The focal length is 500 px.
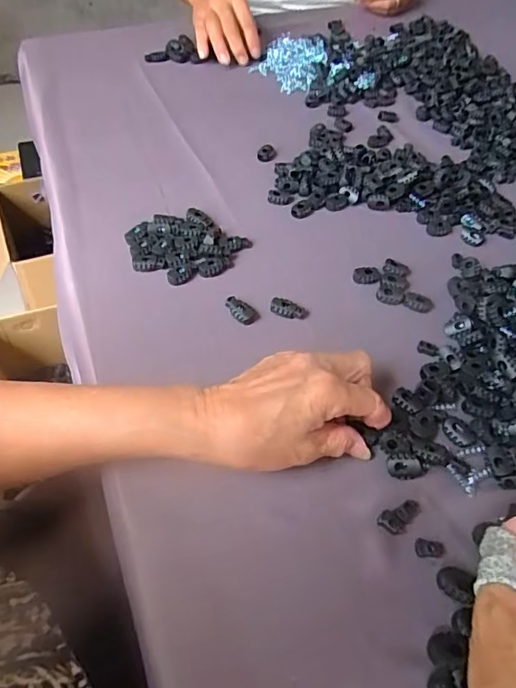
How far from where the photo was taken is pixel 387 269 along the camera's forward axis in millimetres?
463

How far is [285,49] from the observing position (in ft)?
2.317

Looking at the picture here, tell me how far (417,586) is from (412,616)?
1.7cm

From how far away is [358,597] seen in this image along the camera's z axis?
1.002 ft

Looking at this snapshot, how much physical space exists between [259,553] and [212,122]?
49.5cm

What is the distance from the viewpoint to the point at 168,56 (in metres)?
0.683

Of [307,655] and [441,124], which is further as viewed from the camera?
[441,124]

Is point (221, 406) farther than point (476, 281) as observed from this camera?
No

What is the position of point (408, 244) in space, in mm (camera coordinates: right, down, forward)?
(147, -99, 495)

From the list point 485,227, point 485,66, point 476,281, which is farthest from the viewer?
point 485,66

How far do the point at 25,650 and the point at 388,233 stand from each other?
437 millimetres

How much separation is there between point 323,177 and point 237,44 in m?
0.299

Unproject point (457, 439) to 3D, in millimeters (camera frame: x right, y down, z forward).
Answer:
(143, 68, 371)

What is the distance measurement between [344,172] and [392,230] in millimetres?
85

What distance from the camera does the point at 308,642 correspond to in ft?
0.958

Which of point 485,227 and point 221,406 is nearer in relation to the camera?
point 221,406

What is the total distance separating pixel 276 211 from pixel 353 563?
13.09 inches

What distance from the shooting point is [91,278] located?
0.444m

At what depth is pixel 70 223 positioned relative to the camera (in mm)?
466

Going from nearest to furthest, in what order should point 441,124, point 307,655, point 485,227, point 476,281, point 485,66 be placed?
point 307,655 < point 476,281 < point 485,227 < point 441,124 < point 485,66

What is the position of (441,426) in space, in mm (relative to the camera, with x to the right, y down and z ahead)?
(134, 59, 376)

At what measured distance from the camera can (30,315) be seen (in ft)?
2.728

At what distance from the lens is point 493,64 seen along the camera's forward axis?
0.724m
